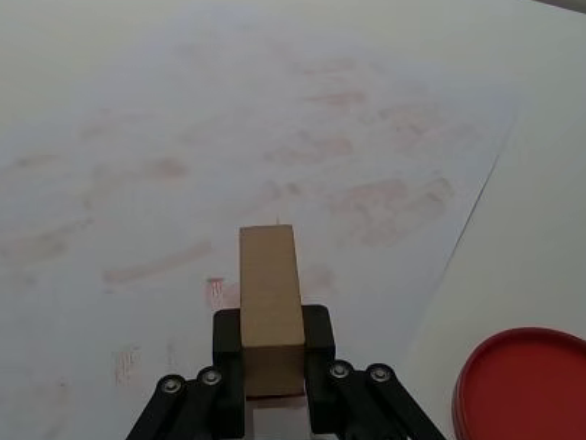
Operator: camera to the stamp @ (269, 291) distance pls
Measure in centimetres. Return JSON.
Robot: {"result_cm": 17.7}
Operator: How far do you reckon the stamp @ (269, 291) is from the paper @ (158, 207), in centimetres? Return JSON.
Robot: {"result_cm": 9.1}
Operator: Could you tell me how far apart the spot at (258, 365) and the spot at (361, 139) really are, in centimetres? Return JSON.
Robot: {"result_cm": 15.1}
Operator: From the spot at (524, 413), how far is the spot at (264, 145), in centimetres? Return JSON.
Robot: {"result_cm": 15.8}
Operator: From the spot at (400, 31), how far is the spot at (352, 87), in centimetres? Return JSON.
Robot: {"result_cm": 7.1}
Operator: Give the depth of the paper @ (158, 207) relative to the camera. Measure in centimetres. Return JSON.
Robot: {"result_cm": 24.6}
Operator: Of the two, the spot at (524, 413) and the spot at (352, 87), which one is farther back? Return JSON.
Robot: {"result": "spot at (352, 87)"}
